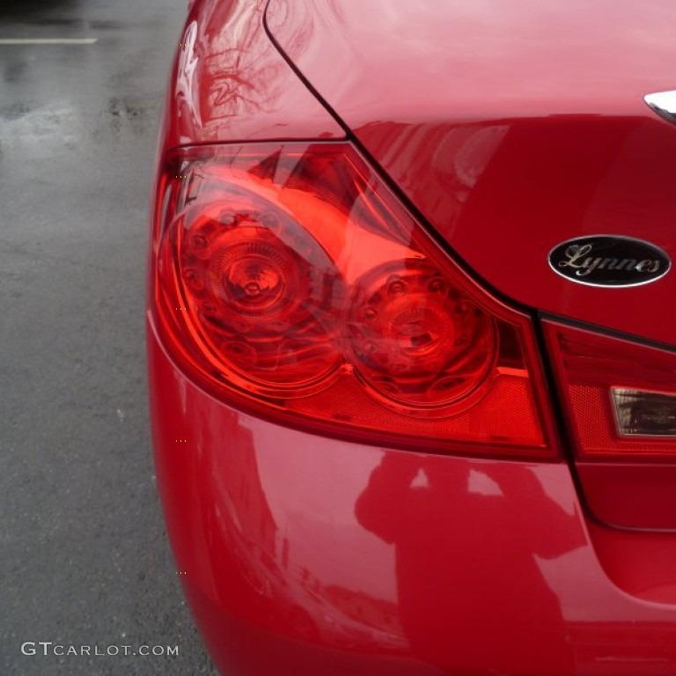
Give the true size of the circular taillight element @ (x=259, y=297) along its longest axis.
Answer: 17.4 cm
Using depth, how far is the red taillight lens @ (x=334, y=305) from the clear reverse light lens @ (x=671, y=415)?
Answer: 29.3 cm
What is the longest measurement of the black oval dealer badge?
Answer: 9.4 cm
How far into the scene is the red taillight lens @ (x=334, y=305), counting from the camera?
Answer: 114.9 cm
